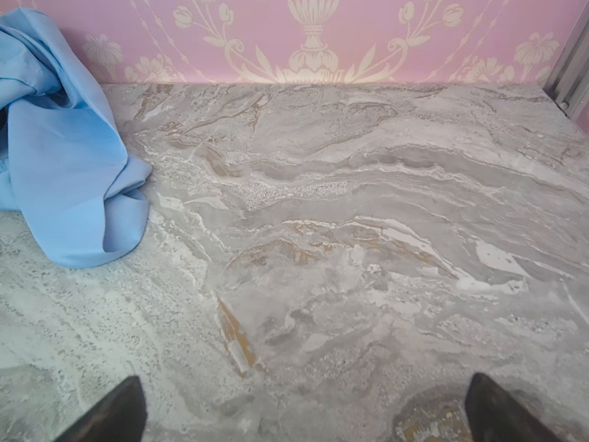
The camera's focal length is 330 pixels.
**How far am I from the cloth at (56,168), measured at the fingertips?**
28.3 cm.

